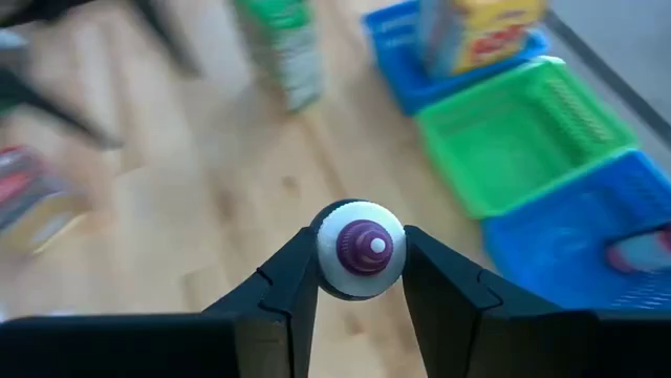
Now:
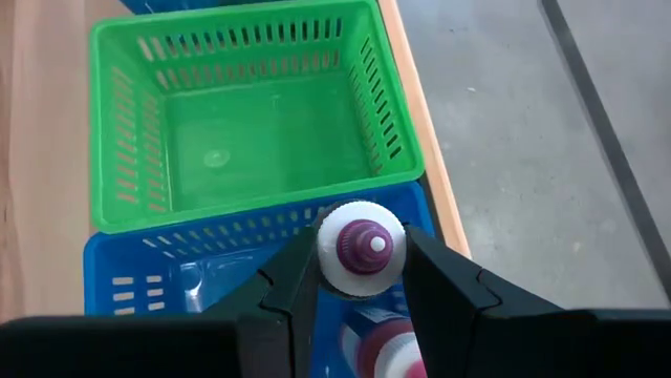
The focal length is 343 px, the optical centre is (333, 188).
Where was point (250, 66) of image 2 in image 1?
[474, 113]
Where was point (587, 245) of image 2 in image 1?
hidden
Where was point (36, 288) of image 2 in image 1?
hidden
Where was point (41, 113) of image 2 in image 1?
[359, 175]
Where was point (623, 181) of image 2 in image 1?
[668, 135]
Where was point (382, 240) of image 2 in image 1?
moved
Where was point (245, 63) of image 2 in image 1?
[473, 112]
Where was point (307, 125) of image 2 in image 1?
[517, 140]
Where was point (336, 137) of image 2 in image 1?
[538, 142]
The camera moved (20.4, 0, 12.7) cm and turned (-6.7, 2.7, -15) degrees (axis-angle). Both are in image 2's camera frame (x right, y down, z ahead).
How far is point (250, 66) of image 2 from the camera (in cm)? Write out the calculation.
Same point in image 1: (474, 113)
Lens distortion: small
With the camera's turn undone = (474, 113) rotated by (6.7, -2.7, 15) degrees = (479, 110)
Shift in x = 479 - 250 = 229 px
Pixels from centre = 479 - 333 = 146 px
Depth = (focal length * move right - pixels from centre * move ahead) / shift = (343 * 20.4 - 146 * 12.7) / 229 = (6997.2 - 1854.2) / 229 = 5143 / 229 = 22.5 cm
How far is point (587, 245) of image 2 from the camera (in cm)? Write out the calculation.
Same point in image 1: hidden, so can't triangulate
Depth by eye: about 111.0 cm
